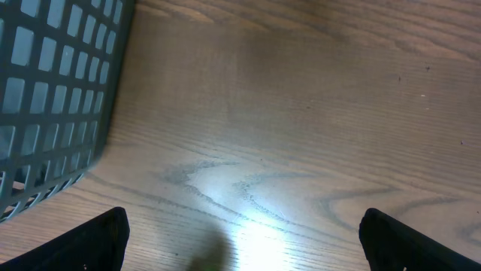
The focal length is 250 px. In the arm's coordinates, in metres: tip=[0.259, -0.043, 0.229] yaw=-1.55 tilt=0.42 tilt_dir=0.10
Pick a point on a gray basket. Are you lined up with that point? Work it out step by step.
Gray basket: pixel (64, 35)
Spot straight below the gripper: (247, 153)
Gap right in the picture ≈ -0.159 m
Gap up in the picture ≈ 0.115 m
Picture right, in the arm's axes = (cos(yaw), sin(yaw)) = (cos(-1.55), sin(-1.55)) = (0.021, -1.000)
Picture up, in the arm's axes = (-sin(yaw), cos(yaw)) = (1.000, 0.021)
Move = gap right × picture right + gap up × picture up = -0.159 × (0.021, -1.000) + 0.115 × (1.000, 0.021) = (0.112, 0.161) m
Target = tip + move = (0.259, -0.043) + (0.112, 0.161) = (0.371, 0.118) m
Length of the move = √(0.112² + 0.161²) = 0.196 m
Lined up (within 0.02 m)? 0.196 ≥ 0.02, so no
